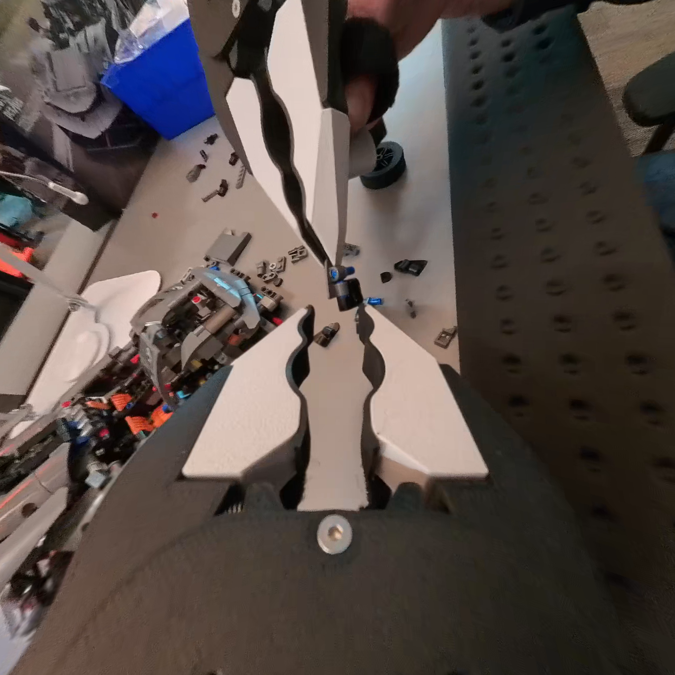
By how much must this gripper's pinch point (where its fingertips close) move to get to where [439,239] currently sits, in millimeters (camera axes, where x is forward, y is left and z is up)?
(63, -78, 59)

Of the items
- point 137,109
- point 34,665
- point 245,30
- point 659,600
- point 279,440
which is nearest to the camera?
point 34,665

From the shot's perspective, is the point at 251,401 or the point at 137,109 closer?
the point at 251,401

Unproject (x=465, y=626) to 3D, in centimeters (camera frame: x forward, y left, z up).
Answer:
(4.0, -1.8, -4.1)

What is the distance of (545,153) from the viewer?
18.5cm

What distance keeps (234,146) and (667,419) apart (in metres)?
0.241

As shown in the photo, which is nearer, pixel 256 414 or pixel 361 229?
pixel 256 414

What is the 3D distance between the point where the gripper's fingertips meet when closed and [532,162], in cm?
16.6

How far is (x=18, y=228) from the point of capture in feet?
10.923

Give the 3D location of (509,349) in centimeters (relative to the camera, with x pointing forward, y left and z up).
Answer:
(15.0, -9.1, -0.6)

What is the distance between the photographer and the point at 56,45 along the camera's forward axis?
39.4 cm

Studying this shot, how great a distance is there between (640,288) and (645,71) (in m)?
0.332

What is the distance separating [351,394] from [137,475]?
144 mm

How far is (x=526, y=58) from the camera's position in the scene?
221mm

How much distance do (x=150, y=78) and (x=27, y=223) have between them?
4543 millimetres

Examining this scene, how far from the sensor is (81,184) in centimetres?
41.9

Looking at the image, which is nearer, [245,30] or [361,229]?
[245,30]

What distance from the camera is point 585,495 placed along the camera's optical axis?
4.62 inches

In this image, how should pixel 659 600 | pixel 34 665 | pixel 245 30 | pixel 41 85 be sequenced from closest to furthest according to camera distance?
pixel 34 665
pixel 659 600
pixel 245 30
pixel 41 85

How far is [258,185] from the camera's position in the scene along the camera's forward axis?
34.0 centimetres

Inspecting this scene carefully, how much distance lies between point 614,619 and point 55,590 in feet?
0.924

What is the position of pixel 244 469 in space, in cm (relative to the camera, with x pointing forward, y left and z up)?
(6.3, 2.1, -2.9)

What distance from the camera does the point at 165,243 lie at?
376 millimetres

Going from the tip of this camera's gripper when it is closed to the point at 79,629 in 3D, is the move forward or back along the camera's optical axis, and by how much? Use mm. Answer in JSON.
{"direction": "back", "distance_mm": 109}

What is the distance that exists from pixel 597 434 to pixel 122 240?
56.6cm

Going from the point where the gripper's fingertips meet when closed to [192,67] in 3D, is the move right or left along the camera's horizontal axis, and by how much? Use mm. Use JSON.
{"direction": "left", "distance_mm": 209}

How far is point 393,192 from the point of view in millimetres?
252
